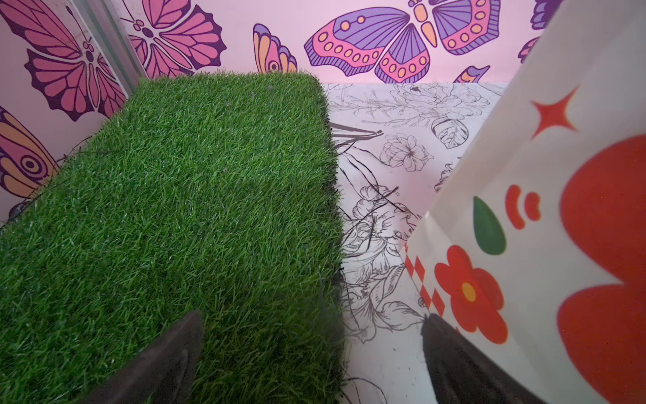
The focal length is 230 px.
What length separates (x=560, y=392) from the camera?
0.09m

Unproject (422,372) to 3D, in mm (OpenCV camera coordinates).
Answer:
(68, 102, 140)

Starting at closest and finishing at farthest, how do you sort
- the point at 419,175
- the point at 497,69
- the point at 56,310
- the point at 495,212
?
the point at 495,212 < the point at 56,310 < the point at 419,175 < the point at 497,69

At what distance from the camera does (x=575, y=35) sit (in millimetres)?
69

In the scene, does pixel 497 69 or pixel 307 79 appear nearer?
pixel 307 79

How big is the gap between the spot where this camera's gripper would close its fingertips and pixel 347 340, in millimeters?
72

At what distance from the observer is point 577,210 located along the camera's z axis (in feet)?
0.24

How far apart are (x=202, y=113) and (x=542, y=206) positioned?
1.099ft

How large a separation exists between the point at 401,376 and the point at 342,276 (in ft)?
0.22

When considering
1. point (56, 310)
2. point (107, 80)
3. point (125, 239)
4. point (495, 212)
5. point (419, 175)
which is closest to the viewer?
point (495, 212)

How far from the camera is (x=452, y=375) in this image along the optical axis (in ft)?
0.27

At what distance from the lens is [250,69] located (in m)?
0.39

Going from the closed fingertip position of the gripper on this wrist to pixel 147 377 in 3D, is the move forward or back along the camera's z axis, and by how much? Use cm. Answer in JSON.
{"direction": "back", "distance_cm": 3.5}

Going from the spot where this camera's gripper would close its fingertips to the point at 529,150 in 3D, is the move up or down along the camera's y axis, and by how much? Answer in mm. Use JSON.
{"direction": "up", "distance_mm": 67}

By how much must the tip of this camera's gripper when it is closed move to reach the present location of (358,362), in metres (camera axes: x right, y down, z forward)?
(0.030, 0.047, 0.048)

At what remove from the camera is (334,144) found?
27.1cm

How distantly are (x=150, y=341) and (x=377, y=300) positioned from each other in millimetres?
152

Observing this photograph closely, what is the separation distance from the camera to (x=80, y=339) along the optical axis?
14.1 centimetres

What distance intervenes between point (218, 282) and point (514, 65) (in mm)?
554

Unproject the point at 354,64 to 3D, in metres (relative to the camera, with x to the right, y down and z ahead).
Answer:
(0.073, -0.215, 0.389)

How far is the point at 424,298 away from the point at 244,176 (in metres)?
0.19

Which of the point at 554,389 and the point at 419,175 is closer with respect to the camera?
the point at 554,389

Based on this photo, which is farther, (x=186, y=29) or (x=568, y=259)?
(x=186, y=29)

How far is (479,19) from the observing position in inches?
13.68

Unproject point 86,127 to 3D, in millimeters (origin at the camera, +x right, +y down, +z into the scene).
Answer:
(-316, -93, 316)

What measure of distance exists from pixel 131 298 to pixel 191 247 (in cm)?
4.7

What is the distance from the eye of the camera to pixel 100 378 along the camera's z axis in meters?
0.13
